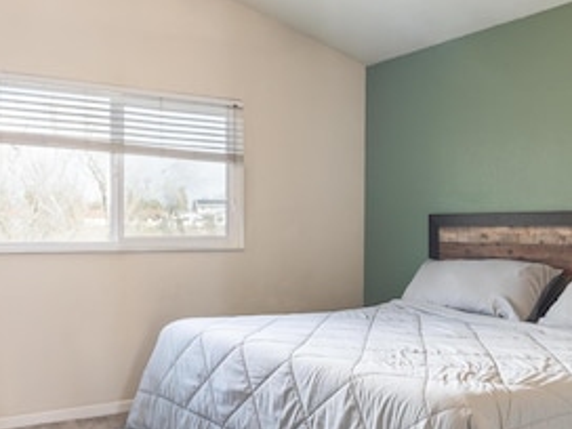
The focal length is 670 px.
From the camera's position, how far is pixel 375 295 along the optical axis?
4.90 metres

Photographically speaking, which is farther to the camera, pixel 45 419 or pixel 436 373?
pixel 45 419

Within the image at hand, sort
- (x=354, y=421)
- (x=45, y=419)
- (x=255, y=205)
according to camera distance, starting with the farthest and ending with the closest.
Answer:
(x=255, y=205) > (x=45, y=419) > (x=354, y=421)

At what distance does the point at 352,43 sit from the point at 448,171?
109cm

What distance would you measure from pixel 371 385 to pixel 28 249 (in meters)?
2.23

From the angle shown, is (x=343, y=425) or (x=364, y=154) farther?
(x=364, y=154)

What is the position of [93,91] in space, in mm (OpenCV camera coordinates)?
(-1119, -710, 3806)

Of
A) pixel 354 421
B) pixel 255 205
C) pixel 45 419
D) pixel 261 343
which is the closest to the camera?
pixel 354 421

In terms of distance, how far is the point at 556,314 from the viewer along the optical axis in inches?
133

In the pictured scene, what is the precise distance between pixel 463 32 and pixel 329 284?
6.08 feet

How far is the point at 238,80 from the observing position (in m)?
4.37

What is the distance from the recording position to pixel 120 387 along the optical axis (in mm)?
3861

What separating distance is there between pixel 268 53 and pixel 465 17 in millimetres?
1231

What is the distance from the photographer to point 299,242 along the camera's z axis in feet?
15.2

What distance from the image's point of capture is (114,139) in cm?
389

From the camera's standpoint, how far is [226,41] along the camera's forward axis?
432 cm

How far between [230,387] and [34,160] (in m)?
1.84

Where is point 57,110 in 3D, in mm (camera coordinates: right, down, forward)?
(-1295, -587, 3696)

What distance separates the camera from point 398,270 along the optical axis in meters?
4.73

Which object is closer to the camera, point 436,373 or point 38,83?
point 436,373

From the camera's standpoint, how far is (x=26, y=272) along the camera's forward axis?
3540 mm

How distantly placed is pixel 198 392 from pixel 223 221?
1679 mm

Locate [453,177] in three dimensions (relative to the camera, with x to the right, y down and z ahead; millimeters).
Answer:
(1027, -226, 4377)
